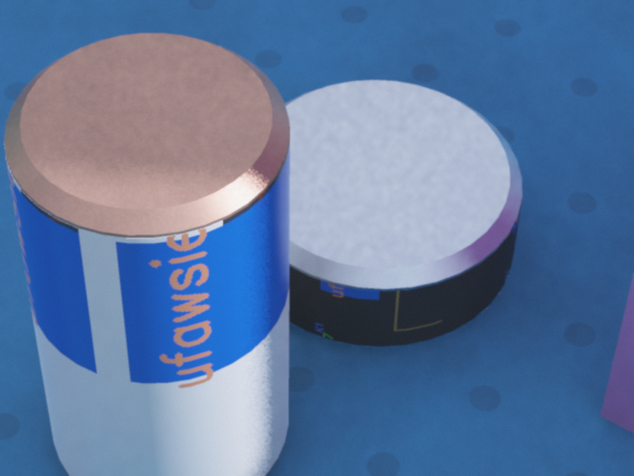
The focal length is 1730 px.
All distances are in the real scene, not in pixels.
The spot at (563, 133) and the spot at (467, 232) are 9 centimeters apart.
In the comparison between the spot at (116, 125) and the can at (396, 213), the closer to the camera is the spot at (116, 125).
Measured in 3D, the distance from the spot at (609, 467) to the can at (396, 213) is 9 centimeters.
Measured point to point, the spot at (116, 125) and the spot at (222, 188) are 3 centimeters apart.
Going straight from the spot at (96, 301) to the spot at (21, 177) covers 3 centimeters.
